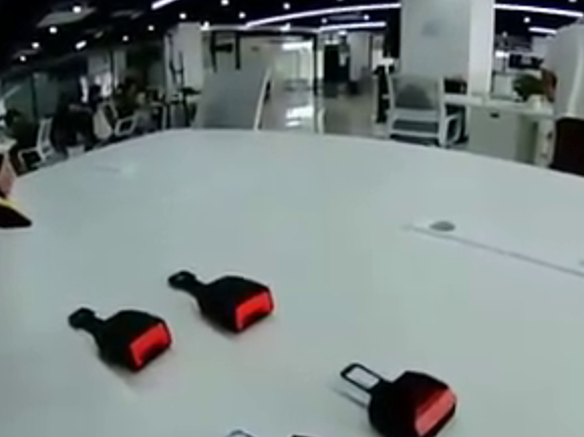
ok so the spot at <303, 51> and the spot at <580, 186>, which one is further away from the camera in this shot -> That's the spot at <303, 51>.
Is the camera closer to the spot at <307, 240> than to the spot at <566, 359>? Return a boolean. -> False
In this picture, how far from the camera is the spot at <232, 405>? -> It's about 0.299 m away.
